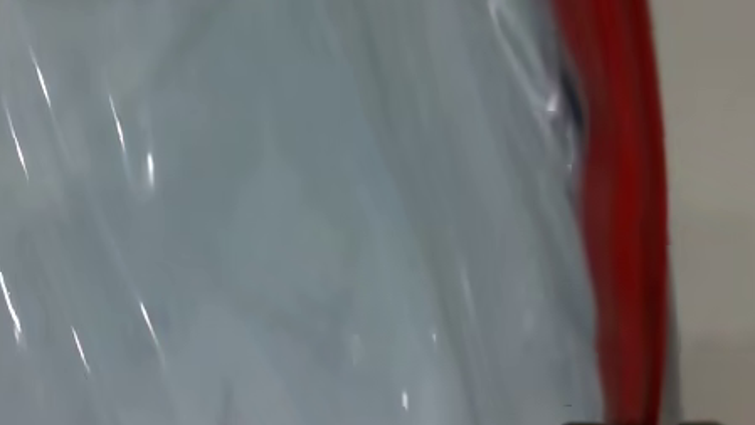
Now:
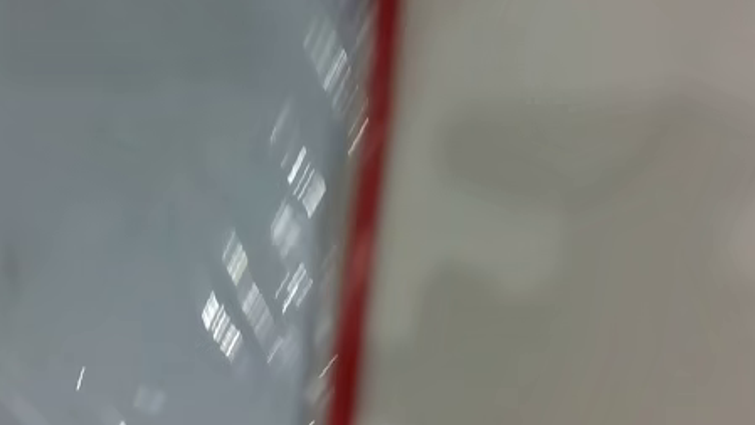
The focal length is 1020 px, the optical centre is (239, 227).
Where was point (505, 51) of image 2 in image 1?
out of view
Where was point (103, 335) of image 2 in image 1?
[348, 412]
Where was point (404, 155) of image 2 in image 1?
out of view
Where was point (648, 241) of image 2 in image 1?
out of view
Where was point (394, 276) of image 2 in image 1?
out of view
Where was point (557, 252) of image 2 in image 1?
out of view
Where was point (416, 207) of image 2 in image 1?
out of view
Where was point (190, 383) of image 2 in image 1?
out of view
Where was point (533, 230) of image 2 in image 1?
out of view
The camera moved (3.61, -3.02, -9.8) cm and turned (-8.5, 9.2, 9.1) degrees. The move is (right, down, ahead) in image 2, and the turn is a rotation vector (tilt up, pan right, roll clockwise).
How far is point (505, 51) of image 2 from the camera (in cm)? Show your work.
Match in image 1: out of view, so can't triangulate
Estimated depth ≈ 31.8 cm
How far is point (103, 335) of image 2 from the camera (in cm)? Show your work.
Match in image 1: (348, 412)
Lens distortion: small
Without the rotation = (348, 412) rotated by (8.5, -9.2, -9.1) degrees = (199, 252)
Parallax in x = 199 − 103 = 96 px
Pixels from centre = 199 − 239 = -40 px
Depth = (focal length × move right − pixels from centre × move ahead) / parallax = (1020 × 3.61 − (-40) × (-9.8)) / 96 = (3682.2 − 392) / 96 = 3290.2 / 96 = 34.3 cm
